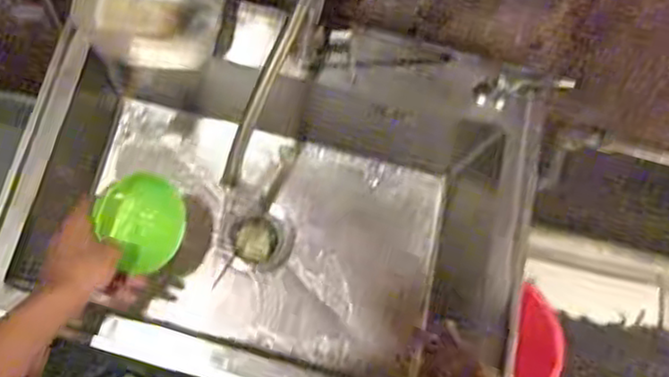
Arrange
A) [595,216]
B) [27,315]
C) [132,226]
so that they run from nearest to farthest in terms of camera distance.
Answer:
1. [27,315]
2. [132,226]
3. [595,216]

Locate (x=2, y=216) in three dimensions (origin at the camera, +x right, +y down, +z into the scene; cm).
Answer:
(-39.5, 3.4, 79.1)

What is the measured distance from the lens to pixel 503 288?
2.886 ft

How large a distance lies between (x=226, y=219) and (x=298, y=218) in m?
0.109

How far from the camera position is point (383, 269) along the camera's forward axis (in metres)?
1.087

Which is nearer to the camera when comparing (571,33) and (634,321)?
(571,33)

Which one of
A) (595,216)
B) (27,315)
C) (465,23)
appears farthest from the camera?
(595,216)

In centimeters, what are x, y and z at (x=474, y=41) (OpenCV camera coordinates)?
(17.1, -18.6, 90.2)

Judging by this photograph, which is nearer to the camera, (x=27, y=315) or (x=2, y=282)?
(x=27, y=315)

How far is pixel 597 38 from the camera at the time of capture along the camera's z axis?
84.8 cm

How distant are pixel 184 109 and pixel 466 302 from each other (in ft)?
1.665

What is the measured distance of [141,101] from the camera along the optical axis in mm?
1057

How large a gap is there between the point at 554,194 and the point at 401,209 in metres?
0.655

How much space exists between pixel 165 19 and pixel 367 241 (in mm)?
462

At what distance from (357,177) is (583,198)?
729mm

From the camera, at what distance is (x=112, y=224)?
2.553ft

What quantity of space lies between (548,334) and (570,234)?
0.382 metres

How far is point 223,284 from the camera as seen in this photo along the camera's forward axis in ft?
3.417

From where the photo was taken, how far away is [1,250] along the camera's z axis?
0.788 m

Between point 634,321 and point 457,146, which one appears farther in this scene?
point 634,321

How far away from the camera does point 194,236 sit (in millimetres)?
1044

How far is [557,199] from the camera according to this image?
5.393ft

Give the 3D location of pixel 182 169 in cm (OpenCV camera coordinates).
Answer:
(-24.6, -3.0, 109.8)
